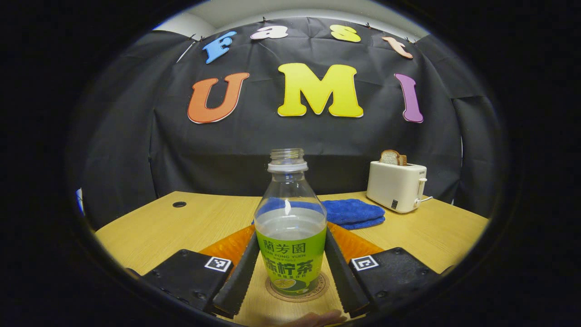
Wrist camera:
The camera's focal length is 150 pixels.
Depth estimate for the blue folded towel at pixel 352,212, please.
30.9 centimetres
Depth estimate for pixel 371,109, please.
49.0 centimetres
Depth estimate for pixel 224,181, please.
51.6 centimetres
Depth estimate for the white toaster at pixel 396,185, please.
33.5 centimetres
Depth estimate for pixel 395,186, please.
33.9 centimetres
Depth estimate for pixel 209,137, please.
49.1 centimetres
